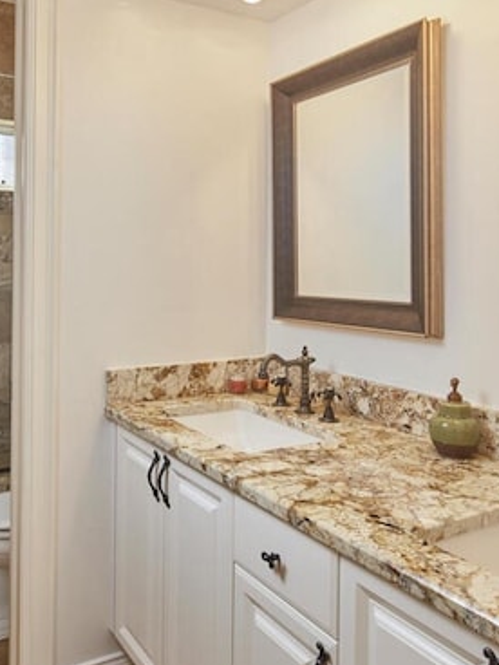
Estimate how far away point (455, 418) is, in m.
1.380
